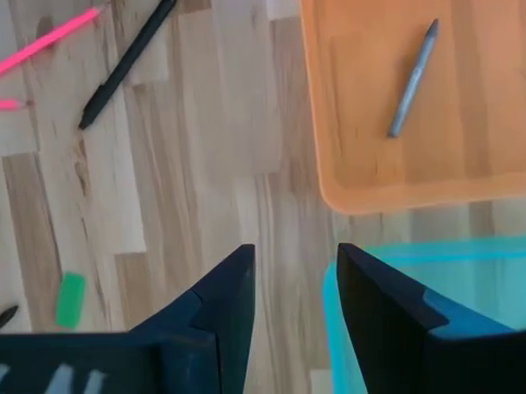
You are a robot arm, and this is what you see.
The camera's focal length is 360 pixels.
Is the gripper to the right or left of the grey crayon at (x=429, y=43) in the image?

Left

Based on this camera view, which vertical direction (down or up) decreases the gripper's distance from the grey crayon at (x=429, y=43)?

Up

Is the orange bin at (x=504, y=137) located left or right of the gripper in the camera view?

Right

